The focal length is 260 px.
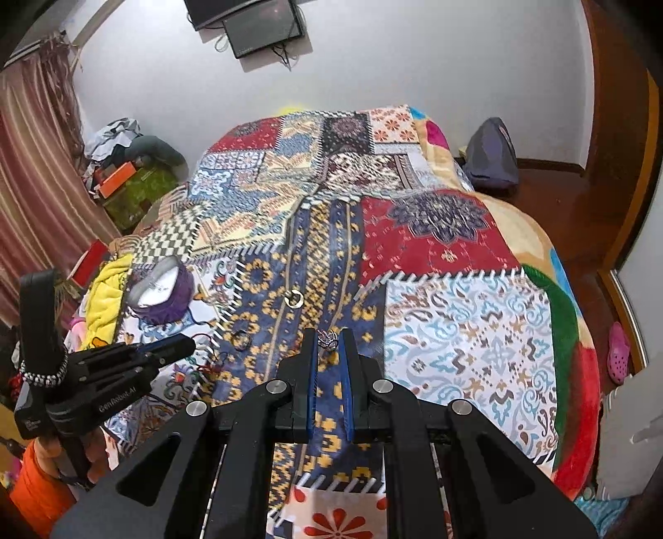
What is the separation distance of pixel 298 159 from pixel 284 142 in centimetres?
11.3

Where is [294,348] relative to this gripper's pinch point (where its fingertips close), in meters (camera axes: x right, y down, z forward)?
(-0.028, 0.032, 0.102)

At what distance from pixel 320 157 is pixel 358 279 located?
19.49 inches

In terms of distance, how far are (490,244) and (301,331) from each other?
0.20m

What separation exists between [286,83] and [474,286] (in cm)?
149.3

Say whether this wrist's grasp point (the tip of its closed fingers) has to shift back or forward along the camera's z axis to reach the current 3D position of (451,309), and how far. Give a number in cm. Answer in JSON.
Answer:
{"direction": "forward", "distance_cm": 2.7}

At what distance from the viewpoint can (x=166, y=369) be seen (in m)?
0.23

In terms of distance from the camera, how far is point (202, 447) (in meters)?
0.05

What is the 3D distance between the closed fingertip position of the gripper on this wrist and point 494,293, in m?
0.13

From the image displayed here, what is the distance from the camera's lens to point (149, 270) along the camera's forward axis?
37.1cm

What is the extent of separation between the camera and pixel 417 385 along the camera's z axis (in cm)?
13.9

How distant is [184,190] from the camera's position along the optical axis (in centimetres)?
103.2

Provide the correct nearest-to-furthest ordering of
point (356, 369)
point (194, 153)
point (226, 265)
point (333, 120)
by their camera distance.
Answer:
1. point (356, 369)
2. point (226, 265)
3. point (333, 120)
4. point (194, 153)

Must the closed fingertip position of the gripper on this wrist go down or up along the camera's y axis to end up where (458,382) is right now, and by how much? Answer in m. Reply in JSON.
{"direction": "down", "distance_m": 0.028}

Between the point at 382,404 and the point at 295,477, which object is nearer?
the point at 382,404

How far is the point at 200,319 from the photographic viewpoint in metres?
0.27

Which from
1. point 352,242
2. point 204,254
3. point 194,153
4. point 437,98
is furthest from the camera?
point 194,153

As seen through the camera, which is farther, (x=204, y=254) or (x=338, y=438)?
(x=204, y=254)

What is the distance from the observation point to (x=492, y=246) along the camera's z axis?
0.20 metres

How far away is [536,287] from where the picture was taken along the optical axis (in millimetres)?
140

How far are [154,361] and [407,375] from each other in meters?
0.18

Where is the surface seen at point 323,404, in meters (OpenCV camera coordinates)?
(0.000, 0.086, 0.153)

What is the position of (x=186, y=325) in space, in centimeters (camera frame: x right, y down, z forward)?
(-16.3, 6.1, 27.0)

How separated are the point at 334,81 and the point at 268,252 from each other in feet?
4.34

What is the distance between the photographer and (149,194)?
137.7 cm

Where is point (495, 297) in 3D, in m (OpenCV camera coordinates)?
(0.122, 0.016, 0.151)
